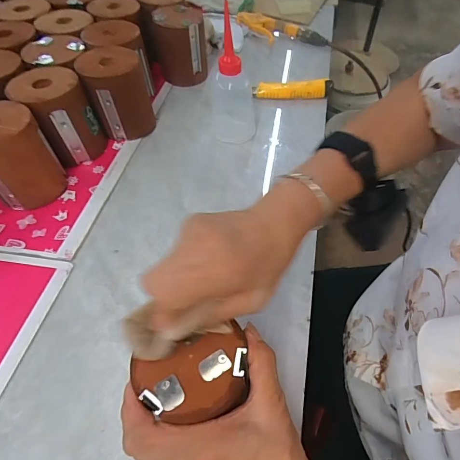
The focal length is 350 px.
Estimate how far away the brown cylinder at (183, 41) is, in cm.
58.7
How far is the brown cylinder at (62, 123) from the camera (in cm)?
45.8
